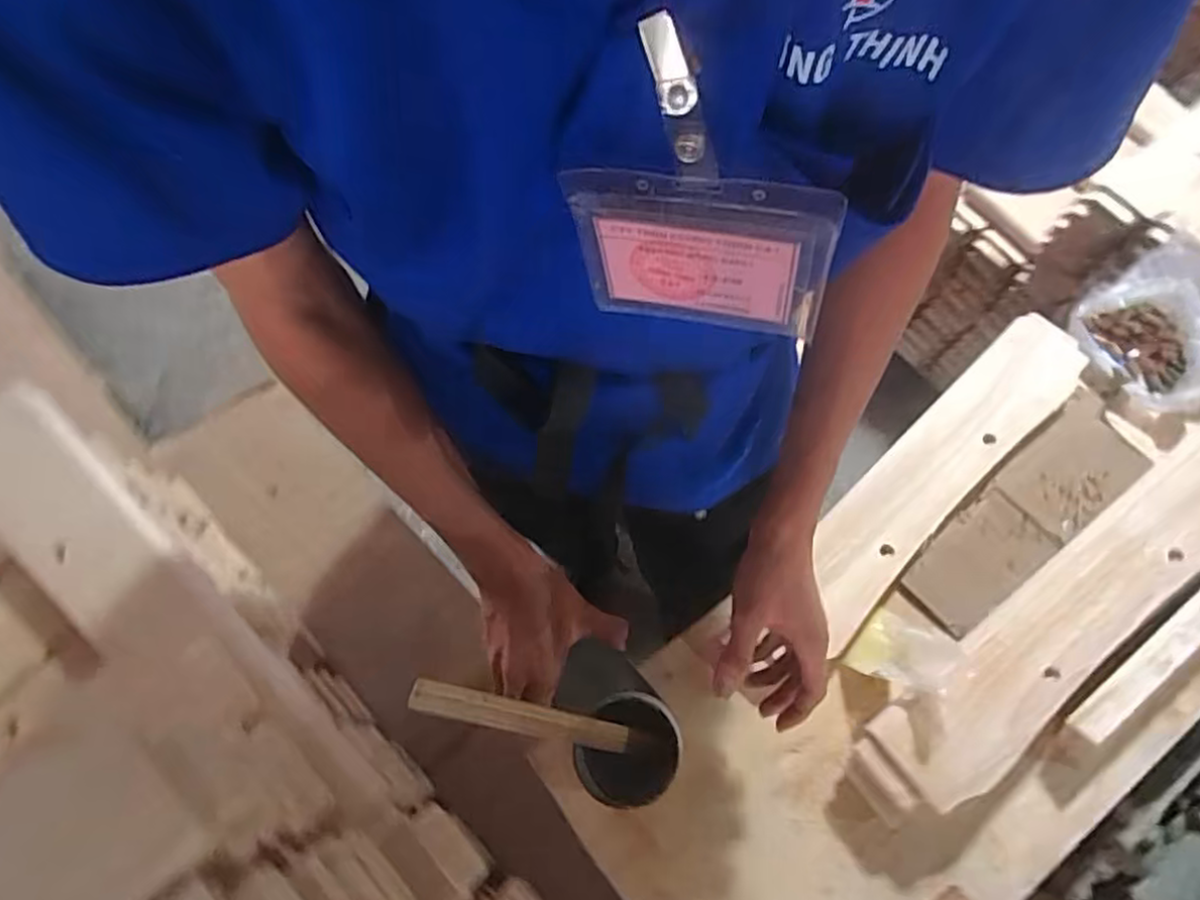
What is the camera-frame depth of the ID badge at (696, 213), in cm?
24.9
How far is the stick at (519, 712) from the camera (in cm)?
50.4
